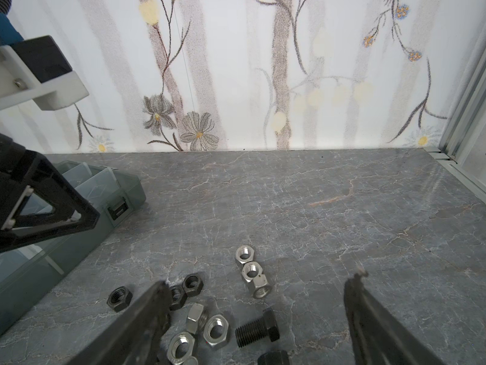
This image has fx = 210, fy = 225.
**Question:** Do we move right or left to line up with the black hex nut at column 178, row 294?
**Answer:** Left

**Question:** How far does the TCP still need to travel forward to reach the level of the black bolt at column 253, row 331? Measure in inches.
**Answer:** 2.0 in

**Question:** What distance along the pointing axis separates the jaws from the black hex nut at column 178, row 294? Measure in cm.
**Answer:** 9.6 cm

